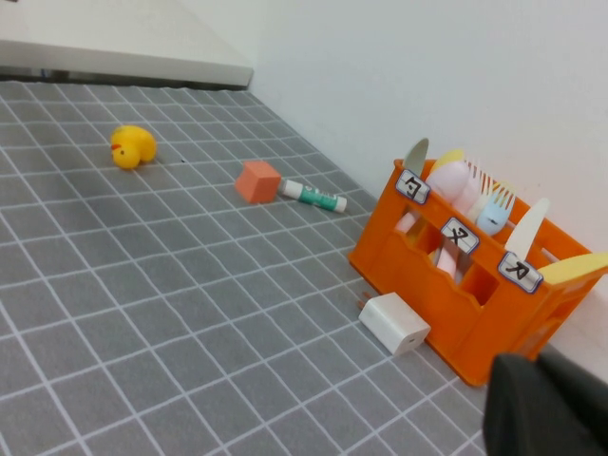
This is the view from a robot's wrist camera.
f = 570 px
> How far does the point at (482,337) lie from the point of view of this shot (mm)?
546 millimeters.
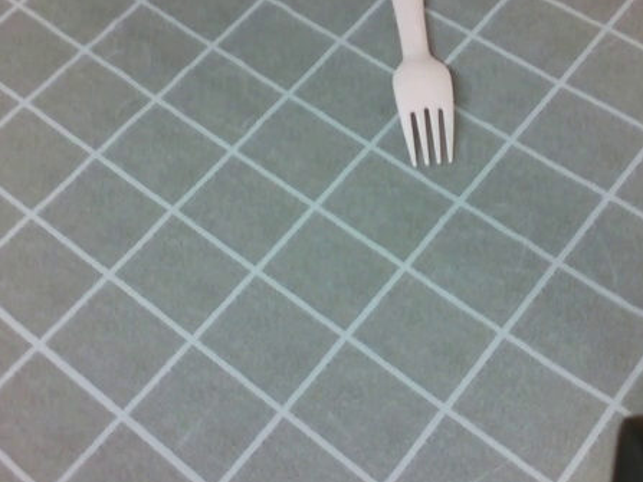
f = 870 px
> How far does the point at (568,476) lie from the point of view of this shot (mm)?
326 millimeters.
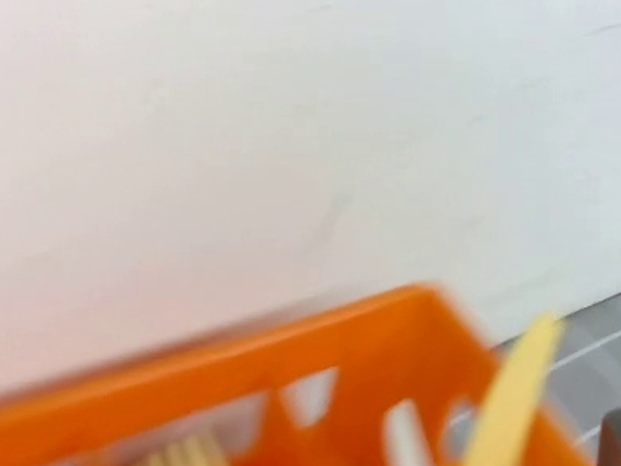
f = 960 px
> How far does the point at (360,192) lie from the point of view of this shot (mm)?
416 millimeters.
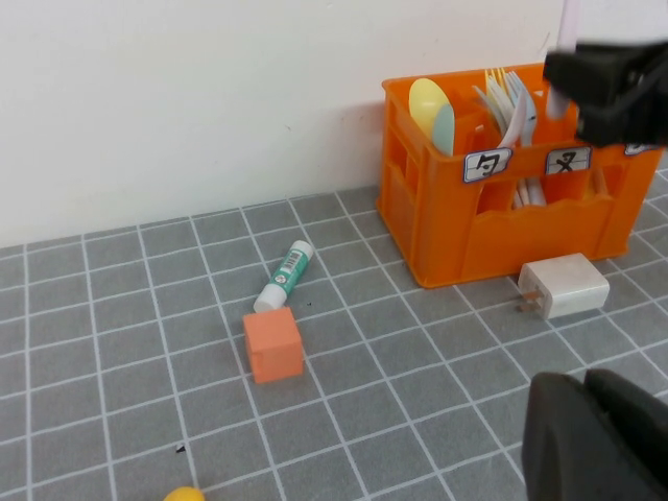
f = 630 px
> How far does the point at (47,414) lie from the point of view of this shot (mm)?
444 millimeters.
